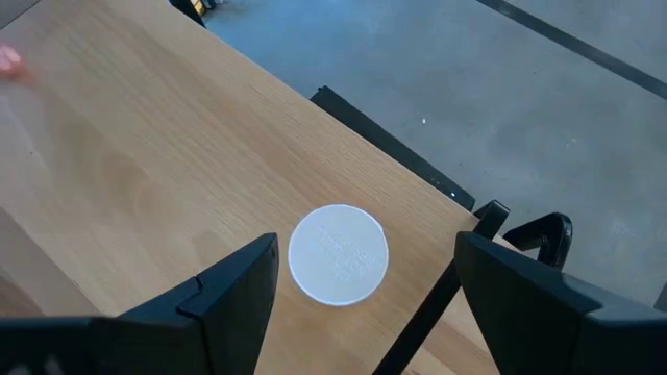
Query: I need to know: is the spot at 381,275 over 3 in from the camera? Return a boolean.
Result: True
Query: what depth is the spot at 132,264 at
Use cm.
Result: Close to 21.7 cm.
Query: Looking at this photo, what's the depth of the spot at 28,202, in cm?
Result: Approximately 23.3 cm.
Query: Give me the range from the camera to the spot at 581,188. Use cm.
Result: Maybe 127.6 cm.
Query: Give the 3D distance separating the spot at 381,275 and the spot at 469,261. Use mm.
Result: It comes to 56 mm.
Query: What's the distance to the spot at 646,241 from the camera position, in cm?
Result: The depth is 120.7 cm.
